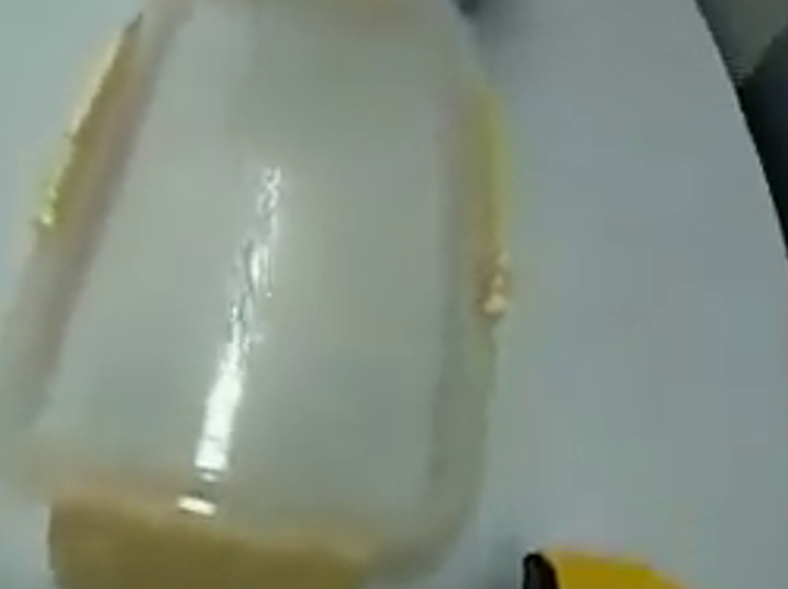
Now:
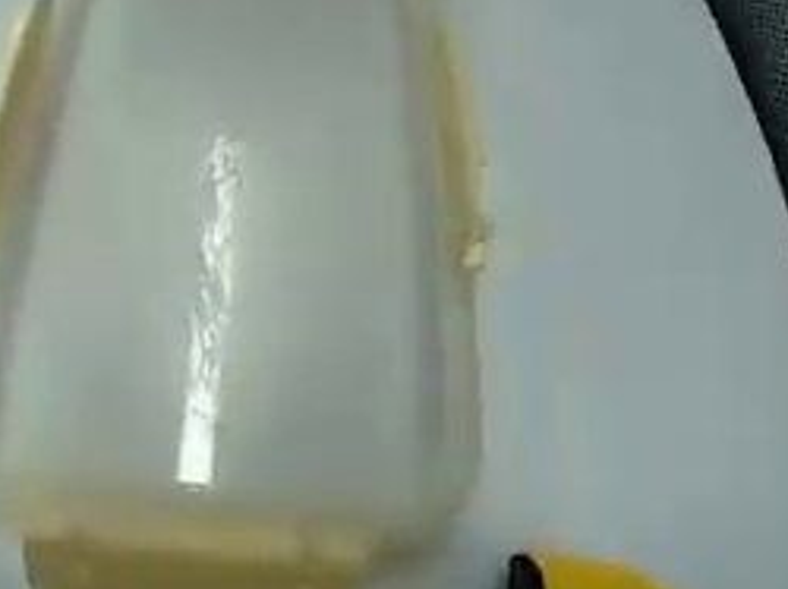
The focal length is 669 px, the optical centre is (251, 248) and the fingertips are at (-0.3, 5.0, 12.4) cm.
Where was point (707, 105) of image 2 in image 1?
[729, 191]
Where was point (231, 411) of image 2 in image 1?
[255, 413]
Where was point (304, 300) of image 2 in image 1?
[335, 323]
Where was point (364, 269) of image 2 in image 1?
[393, 301]
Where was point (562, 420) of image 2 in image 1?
[565, 456]
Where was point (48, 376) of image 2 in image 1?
[96, 363]
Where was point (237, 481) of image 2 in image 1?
[254, 478]
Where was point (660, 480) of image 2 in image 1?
[655, 520]
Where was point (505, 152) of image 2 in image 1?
[534, 214]
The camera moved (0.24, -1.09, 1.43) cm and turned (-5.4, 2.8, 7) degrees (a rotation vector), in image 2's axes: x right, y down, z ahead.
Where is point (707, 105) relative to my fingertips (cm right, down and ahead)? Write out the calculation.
Match in image 1: (729, 191)
Lens distortion: too large to triangulate
Depth: about 18.3 cm
Right of the camera: about 15.4 cm
Down from the camera: about -4.8 cm
Offset = (right, down, depth) - fingertips = (15.4, -4.8, 18.3) - (-0.3, 5.0, 12.4) = (15.7, -9.8, 5.9) cm
Would the fingertips close on that exact spot? no
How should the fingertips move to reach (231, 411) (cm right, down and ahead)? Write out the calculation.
Match in image 1: (255, 413)
Lens distortion: small
Corrected for the turn = (255, 413) rotated by (5.4, -2.8, -7) degrees = (238, 348)
Shift in y = 348 - 411 = -63 px
Pixels from centre = 348 - 248 = 100 px
Depth = (focal length * move down - pixels from centre * move ahead) / shift = (669 * (-1.09) - 100 * 1.43) / (-63) = (-729.21 - 143) / (-63) = -872.21 / (-63) = 13.8 cm
Right of the camera = (x - centre x) * depth / focal length = (231 - 251) * 13.8 / 669 = -0.4 cm
Down from the camera = (y - centre y) * depth / focal length = (411 - 248) * 13.8 / 669 = 3.4 cm
Offset = (right, down, depth) - fingertips = (-0.4, 3.4, 13.8) - (-0.3, 5.0, 12.4) = (-0.1, -1.6, 1.4) cm
Would the fingertips close on that exact spot? maybe
